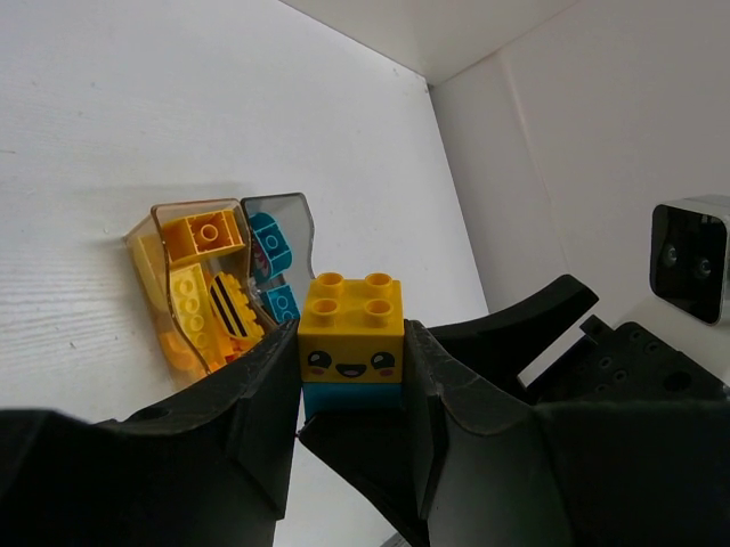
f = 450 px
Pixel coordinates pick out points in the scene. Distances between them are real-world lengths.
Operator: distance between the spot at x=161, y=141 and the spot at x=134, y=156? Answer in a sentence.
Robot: It comes to 33 millimeters.
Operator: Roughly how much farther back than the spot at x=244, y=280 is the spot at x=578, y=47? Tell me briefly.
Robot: Approximately 358 millimeters.
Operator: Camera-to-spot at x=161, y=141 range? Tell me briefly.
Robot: Maybe 412 millimeters.
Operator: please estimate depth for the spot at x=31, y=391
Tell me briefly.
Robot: Roughly 295 millimeters.
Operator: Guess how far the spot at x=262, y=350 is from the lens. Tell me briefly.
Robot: 112 millimeters.
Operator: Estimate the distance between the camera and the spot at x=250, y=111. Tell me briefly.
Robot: Estimated at 508 millimeters.
